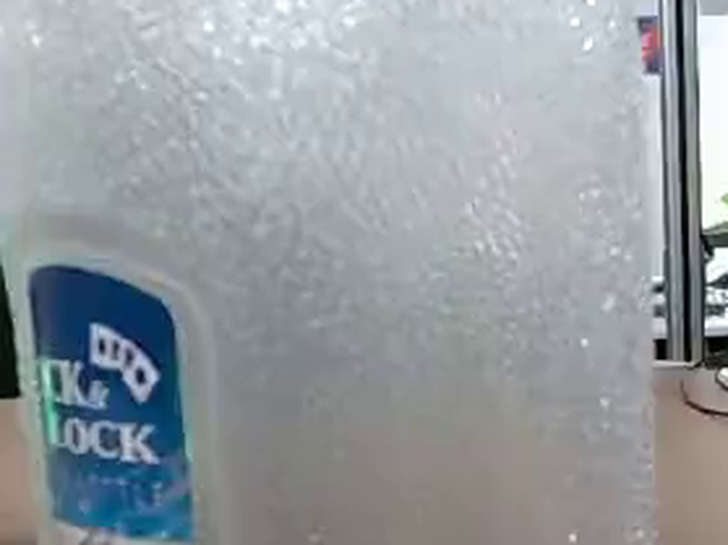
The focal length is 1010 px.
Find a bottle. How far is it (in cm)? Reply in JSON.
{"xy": [314, 139], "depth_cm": 10.6}
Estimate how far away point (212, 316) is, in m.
0.109
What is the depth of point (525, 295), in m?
0.116
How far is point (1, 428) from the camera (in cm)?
113.2
